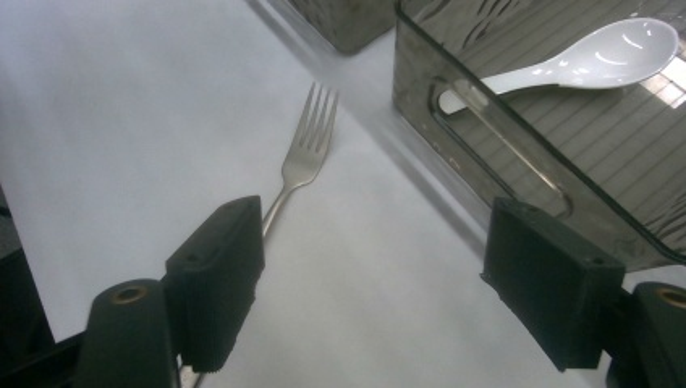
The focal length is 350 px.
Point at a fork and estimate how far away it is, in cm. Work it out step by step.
Pixel: (303, 162)
Edge pixels: (287, 158), (319, 169)
Size in pixels = √((319 − 287)² + (169 − 158)²) = 34 px
True size ≈ 2.2 cm
Distance = focal length × true size ÷ size in pixels = 350 × 2.2 ÷ 34 = 22.6 cm
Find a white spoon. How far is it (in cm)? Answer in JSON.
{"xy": [618, 55], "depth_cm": 20.6}
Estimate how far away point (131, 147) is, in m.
0.237
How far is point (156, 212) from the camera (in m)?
0.219
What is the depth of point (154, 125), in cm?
24.2
